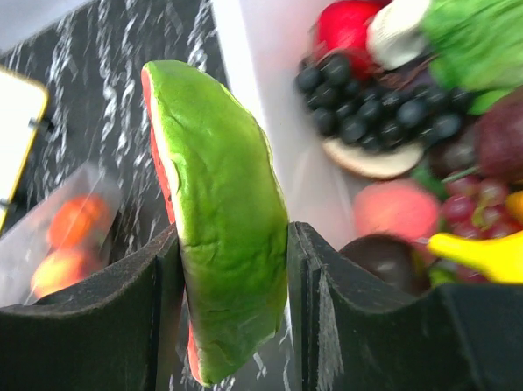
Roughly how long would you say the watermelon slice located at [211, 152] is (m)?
0.111 metres
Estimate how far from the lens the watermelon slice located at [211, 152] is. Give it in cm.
12.6 centimetres
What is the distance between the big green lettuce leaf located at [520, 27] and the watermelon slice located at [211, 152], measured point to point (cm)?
20.9 centimetres
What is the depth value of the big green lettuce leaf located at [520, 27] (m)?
0.220 metres
